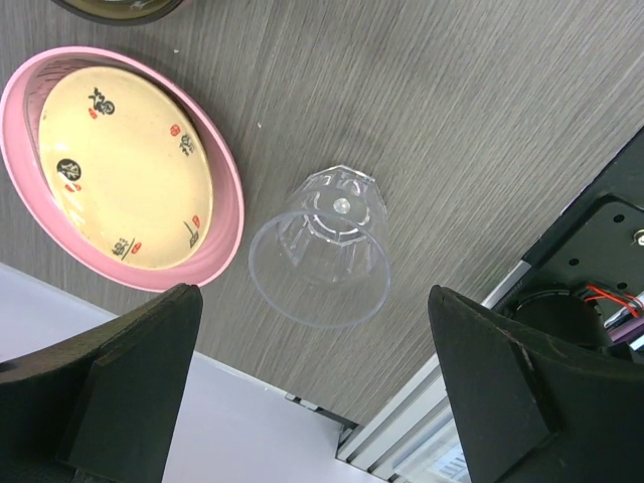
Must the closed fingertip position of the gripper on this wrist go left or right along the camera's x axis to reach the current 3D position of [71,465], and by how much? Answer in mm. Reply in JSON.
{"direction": "left", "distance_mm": 43}

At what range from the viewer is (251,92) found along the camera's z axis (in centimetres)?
27.0

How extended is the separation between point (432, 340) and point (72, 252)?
32.8 cm

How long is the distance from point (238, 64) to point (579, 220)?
256mm

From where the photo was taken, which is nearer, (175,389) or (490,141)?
(175,389)

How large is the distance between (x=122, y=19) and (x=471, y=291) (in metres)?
0.295

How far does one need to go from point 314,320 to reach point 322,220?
8.5 centimetres

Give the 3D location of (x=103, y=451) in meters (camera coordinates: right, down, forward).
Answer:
(-0.046, 0.043, 0.082)

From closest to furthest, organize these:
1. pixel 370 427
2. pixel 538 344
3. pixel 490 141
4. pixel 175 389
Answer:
pixel 538 344, pixel 175 389, pixel 490 141, pixel 370 427

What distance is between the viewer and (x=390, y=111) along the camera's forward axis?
258 mm

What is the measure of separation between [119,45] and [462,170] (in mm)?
252

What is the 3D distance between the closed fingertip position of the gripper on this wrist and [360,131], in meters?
0.155

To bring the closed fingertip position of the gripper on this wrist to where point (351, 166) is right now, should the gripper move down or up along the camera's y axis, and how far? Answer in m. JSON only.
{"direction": "up", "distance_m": 0.073}

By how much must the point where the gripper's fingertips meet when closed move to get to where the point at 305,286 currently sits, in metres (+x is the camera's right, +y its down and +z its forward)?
(-0.009, 0.012, 0.135)

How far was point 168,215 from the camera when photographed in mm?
308

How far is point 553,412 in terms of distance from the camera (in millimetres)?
71

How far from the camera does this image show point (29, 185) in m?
0.320

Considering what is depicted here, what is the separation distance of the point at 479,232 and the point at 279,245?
147mm

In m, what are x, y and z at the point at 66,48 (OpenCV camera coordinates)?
(-0.164, -0.125, 0.250)

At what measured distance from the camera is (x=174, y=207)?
0.999ft

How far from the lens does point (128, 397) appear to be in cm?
9.2

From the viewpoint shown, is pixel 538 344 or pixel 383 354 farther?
pixel 383 354

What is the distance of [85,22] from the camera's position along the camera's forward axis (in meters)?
0.267

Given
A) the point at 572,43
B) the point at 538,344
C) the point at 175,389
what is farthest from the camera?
the point at 572,43

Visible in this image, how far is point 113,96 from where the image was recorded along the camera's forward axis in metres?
0.278

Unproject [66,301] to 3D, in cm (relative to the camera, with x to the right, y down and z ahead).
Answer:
(-28.9, 6.5, 44.1)

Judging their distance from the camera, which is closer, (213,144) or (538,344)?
(538,344)
